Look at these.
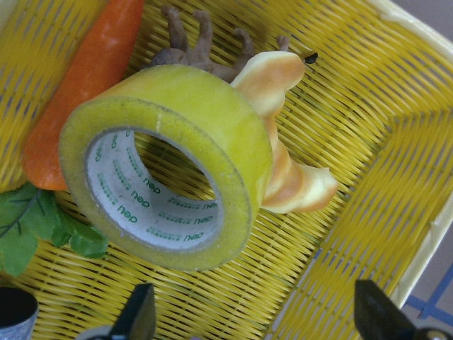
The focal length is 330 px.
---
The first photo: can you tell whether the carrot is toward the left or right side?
left
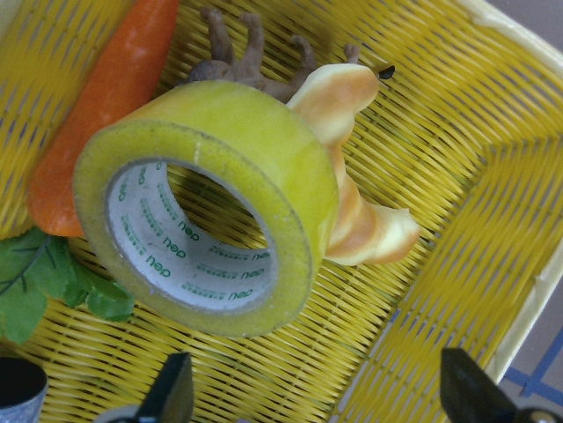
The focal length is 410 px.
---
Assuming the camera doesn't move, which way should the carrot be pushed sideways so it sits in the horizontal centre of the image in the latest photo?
right
